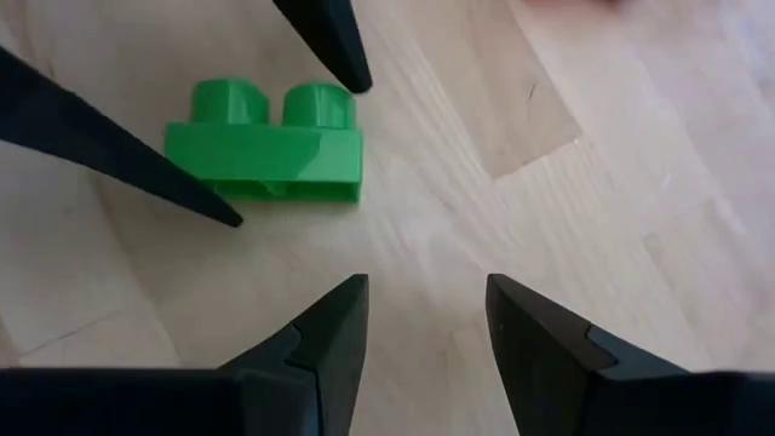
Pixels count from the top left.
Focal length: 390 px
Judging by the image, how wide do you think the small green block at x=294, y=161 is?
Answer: Roughly 3.9 cm.
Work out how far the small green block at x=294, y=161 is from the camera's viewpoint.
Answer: Roughly 12.9 cm.
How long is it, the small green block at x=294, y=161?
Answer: Roughly 6.4 cm.
